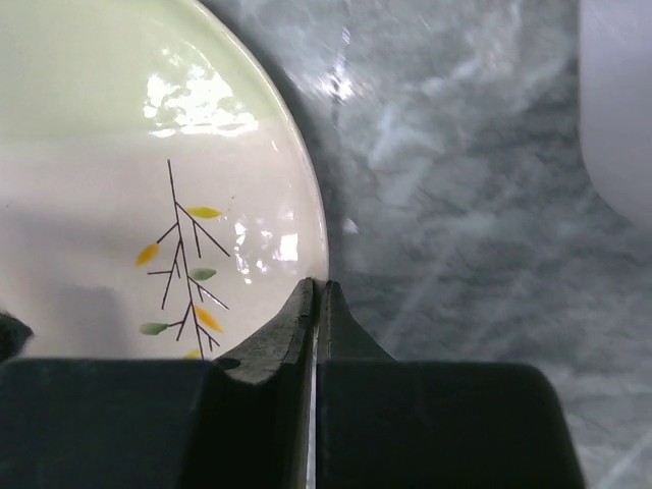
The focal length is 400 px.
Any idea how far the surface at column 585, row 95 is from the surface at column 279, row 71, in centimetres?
10 cm
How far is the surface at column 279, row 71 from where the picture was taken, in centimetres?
14 cm
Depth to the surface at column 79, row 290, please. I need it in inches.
7 in
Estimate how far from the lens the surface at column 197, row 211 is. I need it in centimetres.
16 cm
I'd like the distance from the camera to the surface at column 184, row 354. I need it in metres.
0.18 m
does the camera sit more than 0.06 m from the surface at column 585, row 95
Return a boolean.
true
